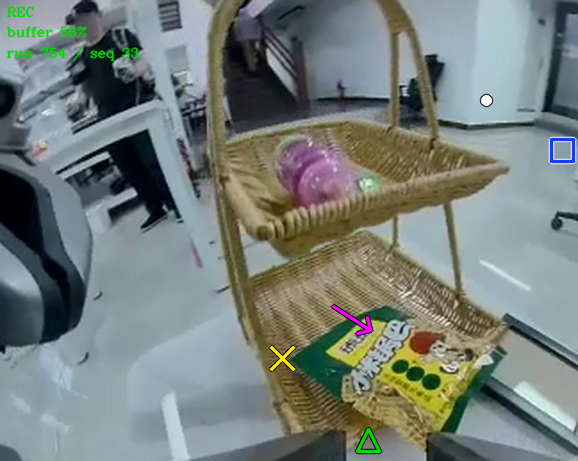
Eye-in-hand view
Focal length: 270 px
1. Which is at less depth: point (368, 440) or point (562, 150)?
Point (368, 440)
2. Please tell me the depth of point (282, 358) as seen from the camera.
0.274 m
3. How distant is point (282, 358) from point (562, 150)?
4.168 m
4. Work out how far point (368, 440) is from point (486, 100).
4.788 m
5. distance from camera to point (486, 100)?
3.366 m
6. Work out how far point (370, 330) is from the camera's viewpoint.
0.247 m
